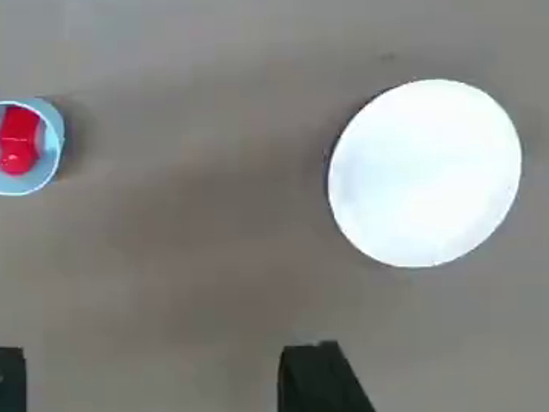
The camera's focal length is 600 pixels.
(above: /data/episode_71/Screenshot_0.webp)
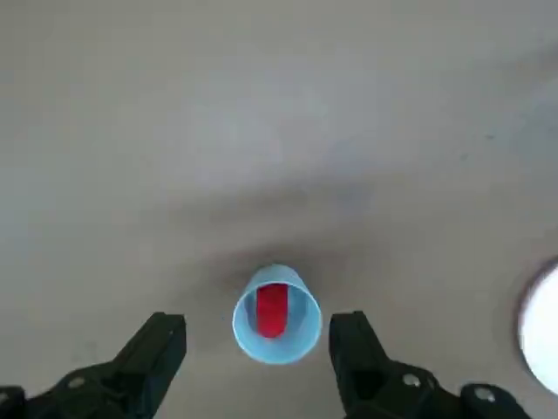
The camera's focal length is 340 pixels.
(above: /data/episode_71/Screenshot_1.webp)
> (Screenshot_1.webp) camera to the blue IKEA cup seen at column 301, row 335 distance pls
around 31.7cm
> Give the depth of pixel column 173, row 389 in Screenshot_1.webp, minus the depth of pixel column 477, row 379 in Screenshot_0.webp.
-30.3cm
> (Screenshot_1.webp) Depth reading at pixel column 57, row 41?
around 33.2cm
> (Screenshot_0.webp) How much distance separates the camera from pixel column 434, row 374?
around 68.0cm
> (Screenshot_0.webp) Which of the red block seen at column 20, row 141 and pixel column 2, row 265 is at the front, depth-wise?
the red block seen at column 20, row 141
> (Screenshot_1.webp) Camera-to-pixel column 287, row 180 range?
around 35.8cm
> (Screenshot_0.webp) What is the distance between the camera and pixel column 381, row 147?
around 57.3cm
